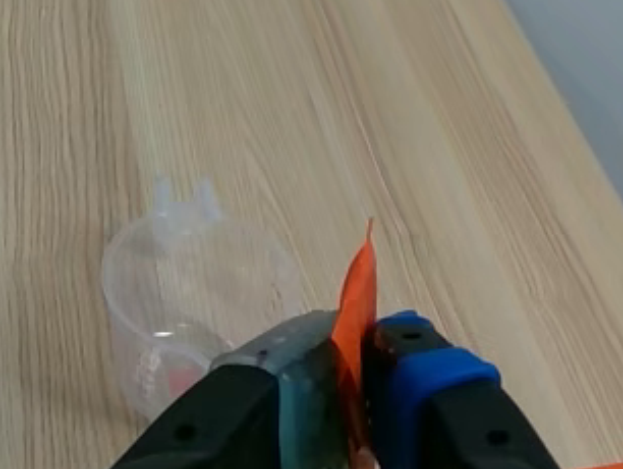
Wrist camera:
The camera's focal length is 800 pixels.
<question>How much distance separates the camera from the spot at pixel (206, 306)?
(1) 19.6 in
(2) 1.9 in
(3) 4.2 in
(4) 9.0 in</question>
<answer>1</answer>
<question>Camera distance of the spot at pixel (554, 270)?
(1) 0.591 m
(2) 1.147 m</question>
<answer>1</answer>
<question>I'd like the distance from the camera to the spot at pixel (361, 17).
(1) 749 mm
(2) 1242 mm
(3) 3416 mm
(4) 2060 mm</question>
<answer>1</answer>
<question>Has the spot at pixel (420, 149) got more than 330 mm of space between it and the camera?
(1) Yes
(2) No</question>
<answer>1</answer>
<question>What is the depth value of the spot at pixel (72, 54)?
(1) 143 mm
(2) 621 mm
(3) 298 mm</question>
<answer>2</answer>
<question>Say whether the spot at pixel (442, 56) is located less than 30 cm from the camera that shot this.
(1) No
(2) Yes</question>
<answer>1</answer>
